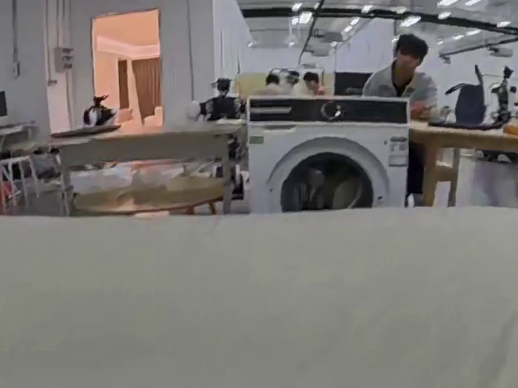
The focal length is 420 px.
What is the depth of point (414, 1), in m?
7.048
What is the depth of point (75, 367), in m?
0.431
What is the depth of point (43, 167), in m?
4.478
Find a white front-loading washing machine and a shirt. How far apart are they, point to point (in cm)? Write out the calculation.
White front-loading washing machine: at (319, 155), depth ≈ 145.9 cm
Shirt: at (383, 84), depth ≈ 238.7 cm
Difference in the image plane ≈ 90.7 cm
Depth difference = 238.7 - 145.9 = 92.8 cm
Total distance = √(difference in the image plane² + depth difference²) = √(90.7² + 92.8²) = 129.8 cm
